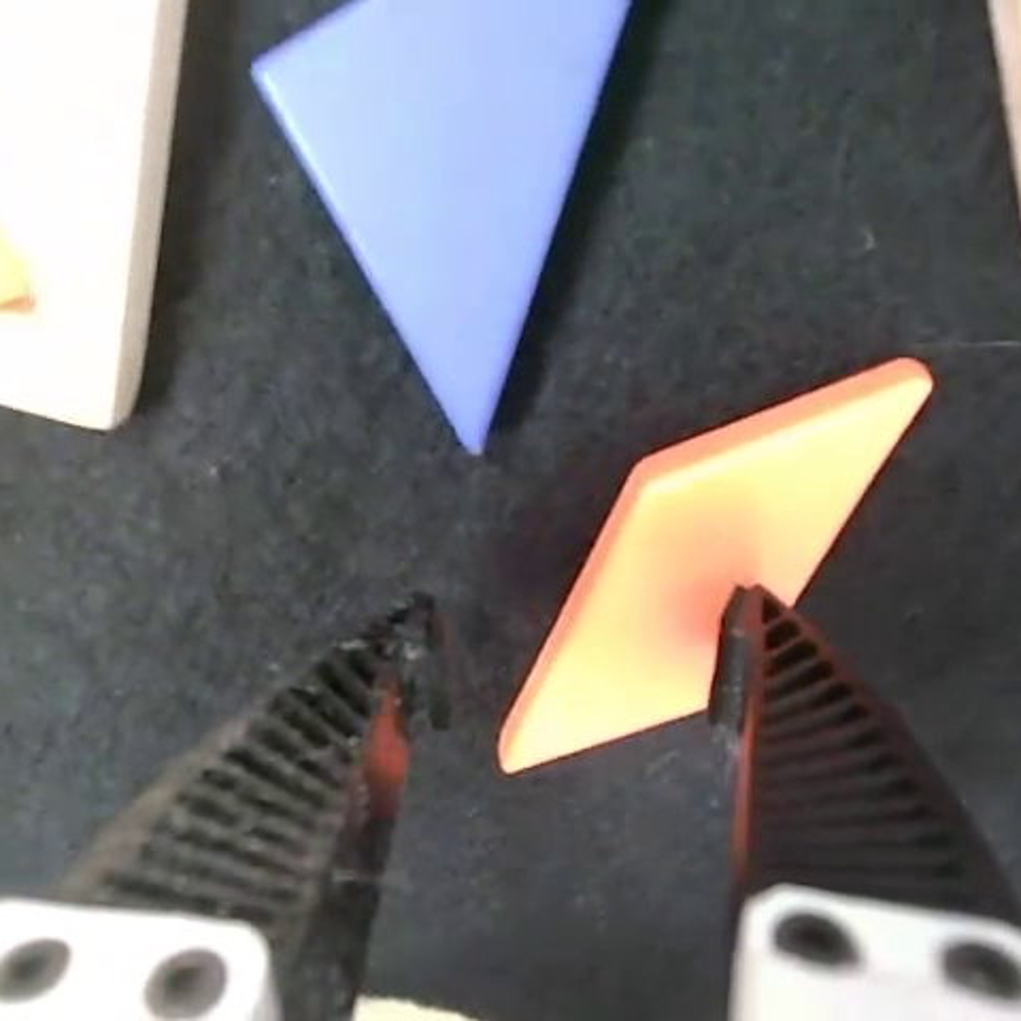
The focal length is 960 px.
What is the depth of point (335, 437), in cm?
12.3
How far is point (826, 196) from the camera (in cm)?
11.1
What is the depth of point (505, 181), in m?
0.103
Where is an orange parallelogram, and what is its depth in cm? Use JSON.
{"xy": [715, 556], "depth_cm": 12.2}
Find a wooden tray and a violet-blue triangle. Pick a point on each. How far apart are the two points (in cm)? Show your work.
Wooden tray: at (32, 320), depth ≈ 11.1 cm
Violet-blue triangle: at (449, 160), depth ≈ 10.2 cm
Gap across the image ≈ 5.0 cm
Depth gap = 11.1 − 10.2 = 0.9 cm
Total distance = √(gap across the image² + depth gap²) = √(5.0² + 0.9²) = 5.1 cm
